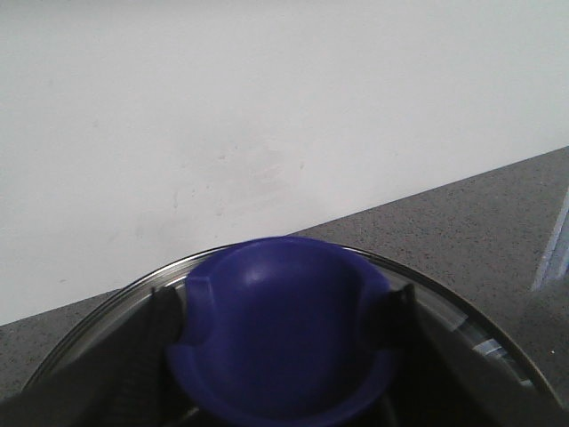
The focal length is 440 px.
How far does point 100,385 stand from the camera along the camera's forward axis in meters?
0.069

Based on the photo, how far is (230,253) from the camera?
0.421ft

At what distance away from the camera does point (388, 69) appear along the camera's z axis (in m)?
0.420

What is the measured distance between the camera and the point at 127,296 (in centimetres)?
18.4

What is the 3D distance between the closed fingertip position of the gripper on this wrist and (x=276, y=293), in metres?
0.012

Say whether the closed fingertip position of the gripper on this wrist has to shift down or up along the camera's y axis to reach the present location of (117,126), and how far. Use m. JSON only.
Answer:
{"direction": "up", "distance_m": 0.085}

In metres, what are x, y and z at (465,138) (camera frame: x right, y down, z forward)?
(0.212, -0.068, 0.518)

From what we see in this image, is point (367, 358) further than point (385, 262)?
No

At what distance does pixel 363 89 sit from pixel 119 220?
0.818ft

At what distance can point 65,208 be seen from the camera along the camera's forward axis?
34.0 cm

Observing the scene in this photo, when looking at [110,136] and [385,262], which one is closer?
[385,262]

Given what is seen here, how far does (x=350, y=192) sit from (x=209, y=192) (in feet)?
0.530

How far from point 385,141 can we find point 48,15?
319mm

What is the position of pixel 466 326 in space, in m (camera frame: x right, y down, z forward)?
(0.069, 0.050, 0.168)

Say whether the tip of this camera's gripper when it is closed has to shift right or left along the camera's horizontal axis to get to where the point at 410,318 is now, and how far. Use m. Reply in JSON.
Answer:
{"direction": "right", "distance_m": 0.028}

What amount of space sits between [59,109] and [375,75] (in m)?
0.271

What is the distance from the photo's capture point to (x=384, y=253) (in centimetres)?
43.3

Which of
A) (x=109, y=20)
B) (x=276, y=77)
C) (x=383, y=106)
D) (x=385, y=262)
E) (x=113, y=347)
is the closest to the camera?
(x=113, y=347)

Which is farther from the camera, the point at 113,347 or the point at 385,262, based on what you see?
the point at 385,262

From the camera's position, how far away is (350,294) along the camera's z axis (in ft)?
0.400

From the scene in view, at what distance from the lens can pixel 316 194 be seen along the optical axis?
452 millimetres

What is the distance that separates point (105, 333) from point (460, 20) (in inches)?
16.54

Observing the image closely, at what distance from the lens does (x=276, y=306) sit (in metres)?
0.125

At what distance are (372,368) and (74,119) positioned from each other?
0.941ft

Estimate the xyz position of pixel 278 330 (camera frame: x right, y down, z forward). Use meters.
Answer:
(-0.002, 0.037, 0.120)

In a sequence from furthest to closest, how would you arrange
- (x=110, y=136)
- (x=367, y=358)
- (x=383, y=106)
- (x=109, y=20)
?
(x=383, y=106) > (x=110, y=136) > (x=109, y=20) > (x=367, y=358)

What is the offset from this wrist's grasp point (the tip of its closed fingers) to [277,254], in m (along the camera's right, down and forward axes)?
(-0.002, -0.015, 0.016)
